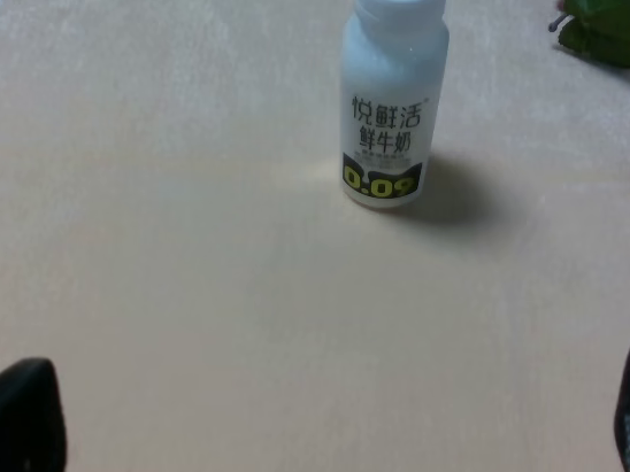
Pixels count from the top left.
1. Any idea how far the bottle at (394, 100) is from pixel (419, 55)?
1.0 in.
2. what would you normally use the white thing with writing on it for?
holding milk to drink
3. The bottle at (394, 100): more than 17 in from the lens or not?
Nope.
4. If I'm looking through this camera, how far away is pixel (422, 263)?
15.0 in.
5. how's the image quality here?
a bit soft and grainy
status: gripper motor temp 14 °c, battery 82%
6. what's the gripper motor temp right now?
14 °c
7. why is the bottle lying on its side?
it isn't lying on its side, it's standing upright.
